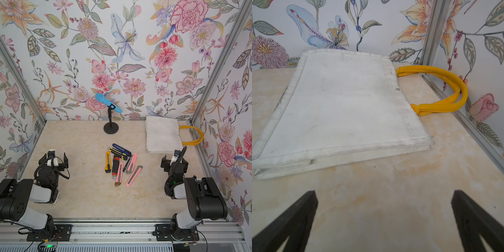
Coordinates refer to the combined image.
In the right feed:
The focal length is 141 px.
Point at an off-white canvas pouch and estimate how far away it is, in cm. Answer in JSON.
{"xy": [340, 104], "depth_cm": 27.4}
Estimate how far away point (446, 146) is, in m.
0.233
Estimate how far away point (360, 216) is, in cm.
15.7
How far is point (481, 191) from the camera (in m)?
0.185
